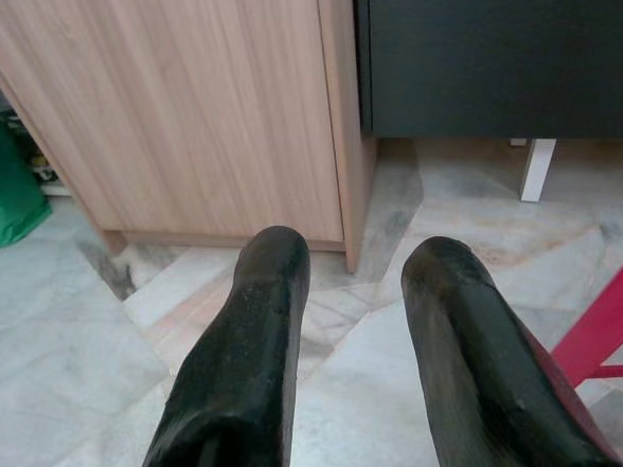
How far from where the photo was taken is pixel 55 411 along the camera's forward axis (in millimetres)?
752

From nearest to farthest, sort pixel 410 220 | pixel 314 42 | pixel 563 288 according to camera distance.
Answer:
1. pixel 314 42
2. pixel 563 288
3. pixel 410 220

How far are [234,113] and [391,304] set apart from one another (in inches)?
17.78

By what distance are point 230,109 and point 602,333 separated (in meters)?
0.580

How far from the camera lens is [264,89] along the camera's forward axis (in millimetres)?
652

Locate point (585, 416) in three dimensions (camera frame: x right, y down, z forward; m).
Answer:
(0.038, 0.025, 0.057)

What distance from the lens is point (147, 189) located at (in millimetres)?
855

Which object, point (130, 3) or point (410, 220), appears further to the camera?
point (410, 220)

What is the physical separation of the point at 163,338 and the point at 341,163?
48.0 centimetres

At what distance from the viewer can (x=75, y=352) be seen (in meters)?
0.839

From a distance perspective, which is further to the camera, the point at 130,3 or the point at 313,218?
the point at 313,218

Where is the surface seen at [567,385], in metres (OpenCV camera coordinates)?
(0.038, 0.022, 0.061)

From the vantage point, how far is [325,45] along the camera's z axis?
1.928ft

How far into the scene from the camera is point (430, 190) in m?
1.073

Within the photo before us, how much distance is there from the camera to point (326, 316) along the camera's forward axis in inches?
32.43

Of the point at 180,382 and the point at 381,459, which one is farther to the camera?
the point at 381,459

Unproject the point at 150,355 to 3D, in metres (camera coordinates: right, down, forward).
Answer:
(-0.303, 0.230, 0.810)

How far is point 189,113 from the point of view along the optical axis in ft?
2.340

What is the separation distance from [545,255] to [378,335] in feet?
1.299

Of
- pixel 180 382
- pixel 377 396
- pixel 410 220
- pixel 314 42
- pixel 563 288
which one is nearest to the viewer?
pixel 180 382

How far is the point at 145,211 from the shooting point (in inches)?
35.52

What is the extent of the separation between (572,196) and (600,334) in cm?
70.6

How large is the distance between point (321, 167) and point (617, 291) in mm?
470
